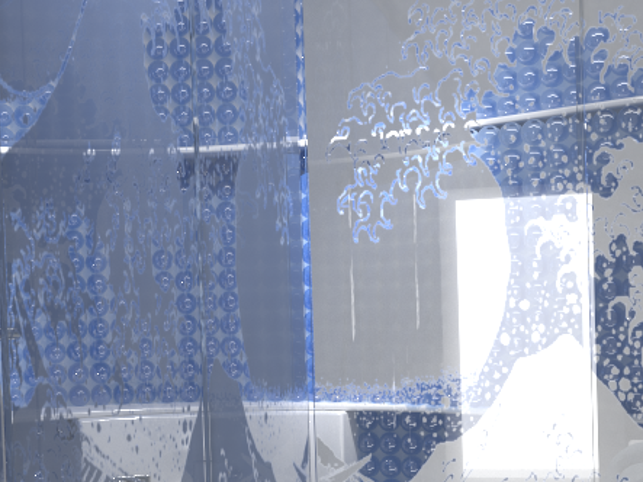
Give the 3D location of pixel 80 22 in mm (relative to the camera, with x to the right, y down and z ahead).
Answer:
(-485, -438, 2599)

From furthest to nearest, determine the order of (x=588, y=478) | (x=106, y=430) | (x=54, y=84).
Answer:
(x=588, y=478)
(x=106, y=430)
(x=54, y=84)

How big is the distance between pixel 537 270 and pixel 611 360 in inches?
14.1

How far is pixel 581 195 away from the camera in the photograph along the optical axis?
159 inches

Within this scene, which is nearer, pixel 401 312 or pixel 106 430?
pixel 106 430

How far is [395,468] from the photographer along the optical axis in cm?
414

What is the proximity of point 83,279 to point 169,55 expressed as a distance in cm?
79

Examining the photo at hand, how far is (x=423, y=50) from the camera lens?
13.7 feet

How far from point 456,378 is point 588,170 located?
760mm

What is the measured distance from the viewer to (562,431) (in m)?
4.04

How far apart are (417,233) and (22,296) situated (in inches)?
81.5

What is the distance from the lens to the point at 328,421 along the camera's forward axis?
13.8 ft

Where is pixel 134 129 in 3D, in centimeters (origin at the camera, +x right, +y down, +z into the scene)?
(-42, -25, 287)

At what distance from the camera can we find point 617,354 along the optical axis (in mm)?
4032

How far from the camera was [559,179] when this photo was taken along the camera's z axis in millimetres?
4064

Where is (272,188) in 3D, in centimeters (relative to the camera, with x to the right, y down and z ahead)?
(-15, -16, 394)

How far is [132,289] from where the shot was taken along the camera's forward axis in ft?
9.21

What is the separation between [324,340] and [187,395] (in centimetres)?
112

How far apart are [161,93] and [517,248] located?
1.47m

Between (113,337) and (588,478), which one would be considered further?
(588,478)

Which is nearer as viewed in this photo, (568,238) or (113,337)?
(113,337)

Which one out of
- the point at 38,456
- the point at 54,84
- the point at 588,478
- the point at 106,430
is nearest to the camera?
the point at 38,456

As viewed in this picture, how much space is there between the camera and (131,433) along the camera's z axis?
2754 mm
